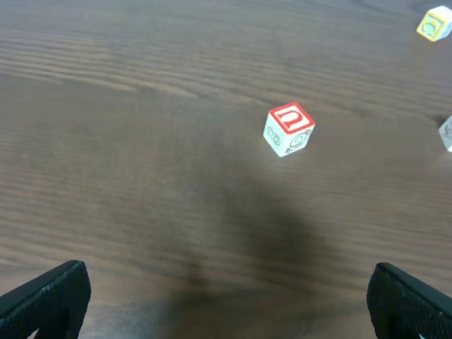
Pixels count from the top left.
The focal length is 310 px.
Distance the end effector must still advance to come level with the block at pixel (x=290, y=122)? about 7.0 in
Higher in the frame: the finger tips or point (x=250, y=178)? point (x=250, y=178)
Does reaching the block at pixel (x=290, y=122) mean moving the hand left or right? right
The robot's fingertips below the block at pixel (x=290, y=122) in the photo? yes
